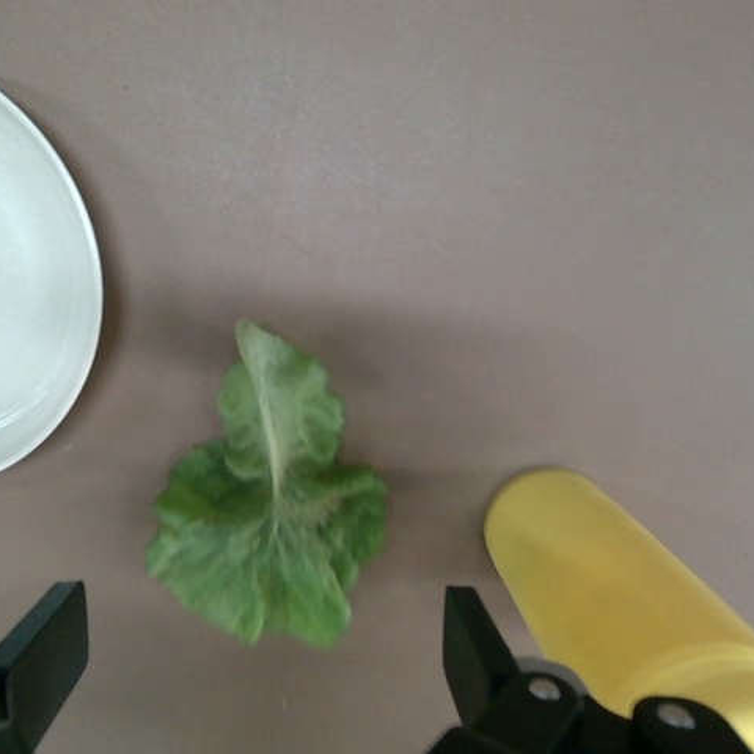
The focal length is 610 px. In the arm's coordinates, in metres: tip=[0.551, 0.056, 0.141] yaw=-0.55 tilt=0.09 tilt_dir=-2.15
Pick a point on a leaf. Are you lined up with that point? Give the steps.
Leaf: at (270, 495)
Spot straight below the gripper: (286, 450)
Offset right in the image ~ -0.009 m
Offset up in the image ~ -0.024 m
Image right, in the arm's axes = (cos(yaw), sin(yaw)) = (cos(-0.55), sin(-0.55)) = (0.853, -0.523)
Image up, in the arm's axes = (-sin(yaw), cos(yaw)) = (0.523, 0.853)
Move = offset right * image right + offset up * image up = -0.009 * (0.853, -0.523) + (-0.024) * (0.523, 0.853) = (-0.020, -0.016) m
Target = tip + move = (0.551, 0.056) + (-0.020, -0.016) = (0.531, 0.040) m
Length of the move = sqrt((-0.020)**2 + (-0.016)**2) = 0.026 m
Lined up (within 0.02 m)? 0.026 >= 0.02, so no
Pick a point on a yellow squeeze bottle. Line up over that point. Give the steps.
Yellow squeeze bottle: at (622, 607)
Spot straight below the gripper: (286, 450)
Offset right in the image ~ 0.116 m
Offset up in the image ~ -0.027 m
Image right, in the arm's axes = (cos(yaw), sin(yaw)) = (cos(-0.55), sin(-0.55)) = (0.853, -0.523)
Image up, in the arm's axes = (-sin(yaw), cos(yaw)) = (0.523, 0.853)
Move = offset right * image right + offset up * image up = 0.116 * (0.853, -0.523) + (-0.027) * (0.523, 0.853) = (0.085, -0.084) m
Target = tip + move = (0.551, 0.056) + (0.085, -0.084) = (0.636, -0.028) m
Length of the move = sqrt(0.085**2 + (-0.084)**2) = 0.120 m
Lined up before moving (within 0.02 m)? 0.120 >= 0.02, so no
